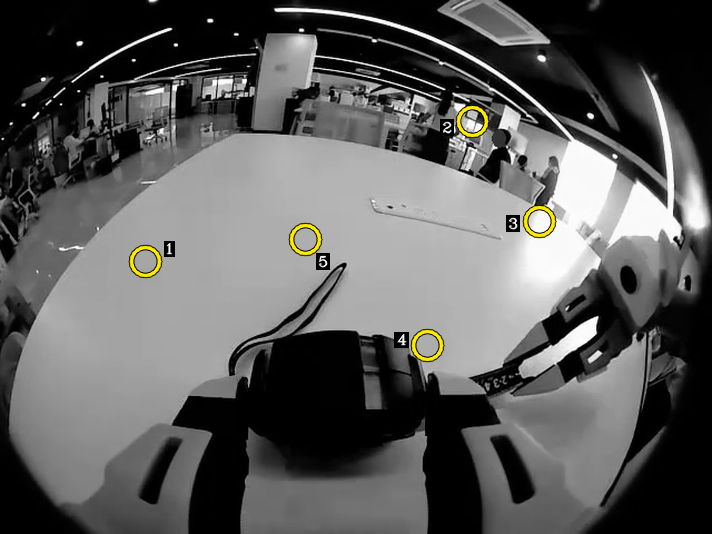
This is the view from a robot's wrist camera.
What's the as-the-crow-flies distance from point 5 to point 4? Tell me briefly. Somewhere around 0.179 m.
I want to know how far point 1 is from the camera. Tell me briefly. 0.191 m or so.
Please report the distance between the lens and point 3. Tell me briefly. Roughly 0.712 m from the viewpoint.
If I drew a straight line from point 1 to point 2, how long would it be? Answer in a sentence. They're about 3.919 m apart.
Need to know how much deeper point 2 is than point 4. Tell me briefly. Close to 2.427 m.
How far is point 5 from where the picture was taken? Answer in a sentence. It's 0.274 m away.
